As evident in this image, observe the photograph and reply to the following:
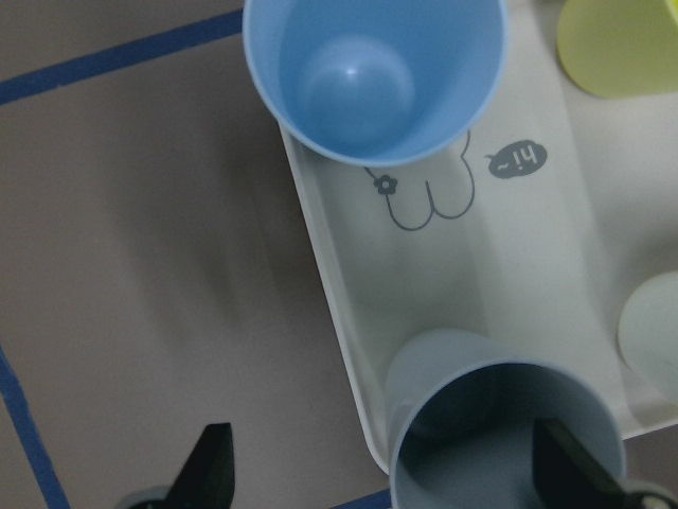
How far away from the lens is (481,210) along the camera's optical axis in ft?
0.756

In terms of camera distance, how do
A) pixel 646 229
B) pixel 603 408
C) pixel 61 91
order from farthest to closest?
pixel 646 229 > pixel 61 91 > pixel 603 408

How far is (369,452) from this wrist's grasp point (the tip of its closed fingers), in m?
0.086

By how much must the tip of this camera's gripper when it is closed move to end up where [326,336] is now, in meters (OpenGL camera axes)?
(-0.020, 0.020, -0.072)

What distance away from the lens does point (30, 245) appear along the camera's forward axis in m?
0.220

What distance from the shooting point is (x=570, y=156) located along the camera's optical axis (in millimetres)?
230

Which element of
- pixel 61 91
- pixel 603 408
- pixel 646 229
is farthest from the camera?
pixel 646 229

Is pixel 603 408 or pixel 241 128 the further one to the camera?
pixel 241 128

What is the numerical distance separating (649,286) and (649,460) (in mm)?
91

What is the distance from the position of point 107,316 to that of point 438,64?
17.9 centimetres

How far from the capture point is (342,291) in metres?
0.230

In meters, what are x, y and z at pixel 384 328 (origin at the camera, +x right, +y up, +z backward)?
(0.020, -0.034, -0.232)

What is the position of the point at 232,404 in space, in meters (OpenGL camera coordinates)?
(-0.052, -0.070, -0.232)

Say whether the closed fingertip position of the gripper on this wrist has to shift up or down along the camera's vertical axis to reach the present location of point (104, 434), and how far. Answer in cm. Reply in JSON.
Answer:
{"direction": "down", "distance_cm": 2.6}

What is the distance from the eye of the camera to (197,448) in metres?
0.130

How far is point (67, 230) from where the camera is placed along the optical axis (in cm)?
22.1

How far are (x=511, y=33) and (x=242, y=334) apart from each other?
7.26 inches

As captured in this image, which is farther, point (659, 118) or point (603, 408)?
point (659, 118)

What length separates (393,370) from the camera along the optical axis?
224 mm

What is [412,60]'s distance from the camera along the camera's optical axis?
205 mm

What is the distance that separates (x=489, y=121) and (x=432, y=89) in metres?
0.047

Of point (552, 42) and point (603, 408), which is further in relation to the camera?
point (552, 42)

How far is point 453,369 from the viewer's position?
0.180 m

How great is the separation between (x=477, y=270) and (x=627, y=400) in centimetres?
9.9

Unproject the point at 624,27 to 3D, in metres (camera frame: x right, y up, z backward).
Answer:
(0.093, 0.076, -0.162)

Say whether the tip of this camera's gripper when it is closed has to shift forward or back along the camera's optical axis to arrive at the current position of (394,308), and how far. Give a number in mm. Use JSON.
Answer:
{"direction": "forward", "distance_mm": 72}

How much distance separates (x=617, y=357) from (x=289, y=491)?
171 millimetres
